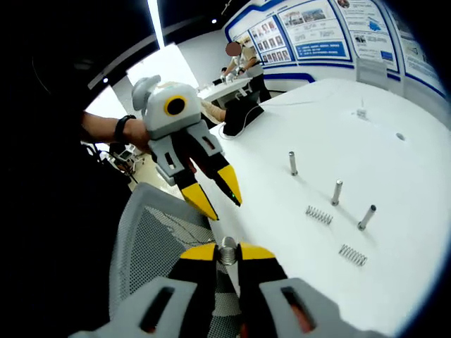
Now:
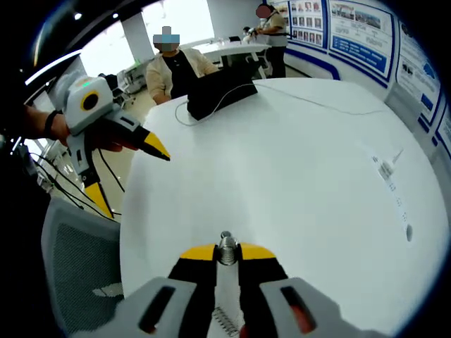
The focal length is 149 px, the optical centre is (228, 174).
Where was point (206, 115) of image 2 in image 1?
[238, 132]
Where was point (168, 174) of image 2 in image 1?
[233, 165]
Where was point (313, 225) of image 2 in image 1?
[331, 151]
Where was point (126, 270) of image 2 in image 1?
[222, 233]
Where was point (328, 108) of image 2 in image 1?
[312, 102]
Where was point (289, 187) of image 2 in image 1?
[309, 142]
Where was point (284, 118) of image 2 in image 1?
[288, 117]
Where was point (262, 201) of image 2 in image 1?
[298, 152]
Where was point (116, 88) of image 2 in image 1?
[125, 150]
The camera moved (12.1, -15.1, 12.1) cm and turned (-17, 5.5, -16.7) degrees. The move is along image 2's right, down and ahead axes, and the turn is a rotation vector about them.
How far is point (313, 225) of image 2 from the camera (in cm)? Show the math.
Match in image 1: (331, 151)
Lens distortion: too large to triangulate
Estimated depth ≈ 18.9 cm
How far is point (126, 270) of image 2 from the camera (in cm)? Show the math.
Match in image 1: (222, 233)
Lens distortion: too large to triangulate
Estimated depth ≈ 17.5 cm
